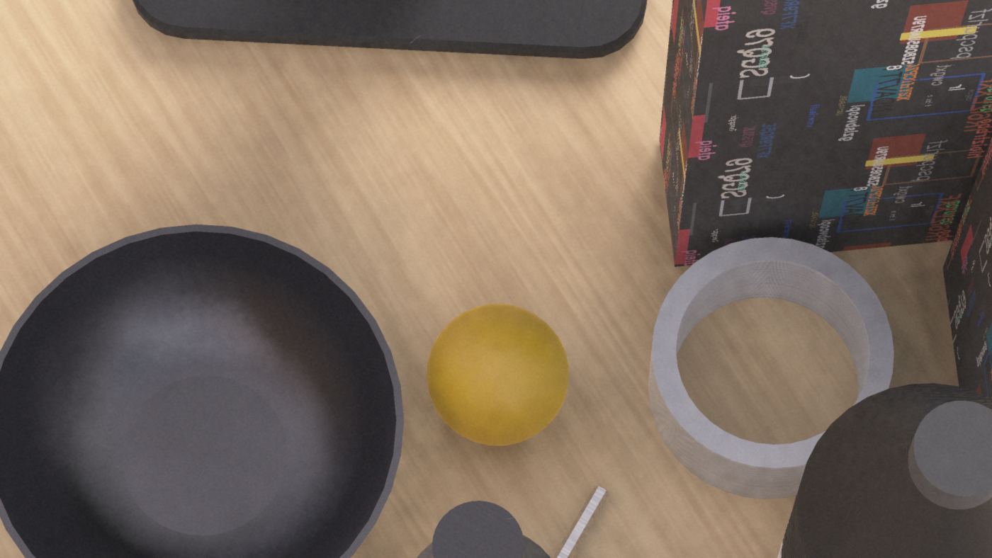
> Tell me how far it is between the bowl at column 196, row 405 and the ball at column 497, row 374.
around 13 cm
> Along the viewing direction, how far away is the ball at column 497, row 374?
around 122 cm
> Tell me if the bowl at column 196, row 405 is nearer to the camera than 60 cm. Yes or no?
no
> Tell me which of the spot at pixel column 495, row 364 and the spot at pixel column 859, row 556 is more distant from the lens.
the spot at pixel column 495, row 364
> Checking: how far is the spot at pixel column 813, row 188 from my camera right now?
around 122 cm
